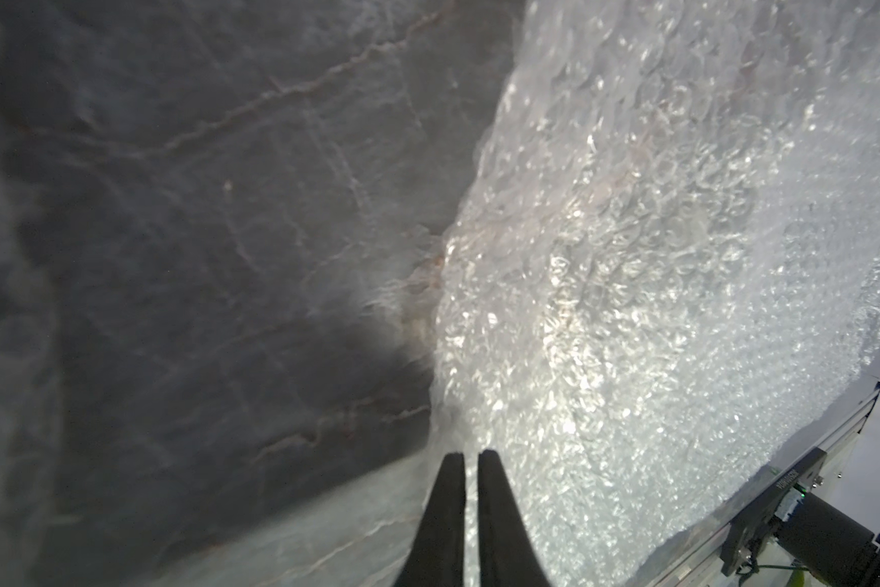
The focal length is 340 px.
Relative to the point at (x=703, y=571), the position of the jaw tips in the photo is higher.
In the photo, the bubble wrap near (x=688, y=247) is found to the right of the gripper.
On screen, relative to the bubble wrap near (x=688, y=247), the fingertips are lower.
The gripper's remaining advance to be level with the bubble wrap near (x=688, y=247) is 0.039 meters.
